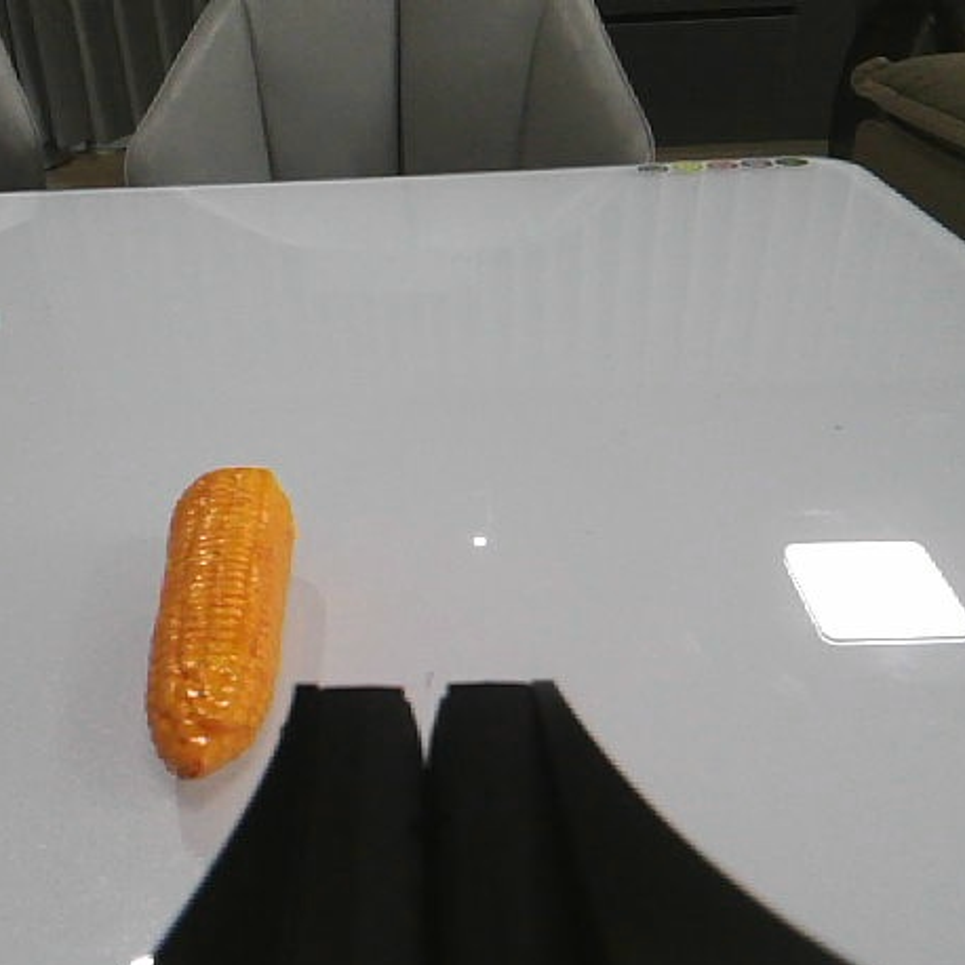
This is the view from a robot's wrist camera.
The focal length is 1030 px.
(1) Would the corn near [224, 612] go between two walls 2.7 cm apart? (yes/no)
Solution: no
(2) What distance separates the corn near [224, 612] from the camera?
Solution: 0.323 m.
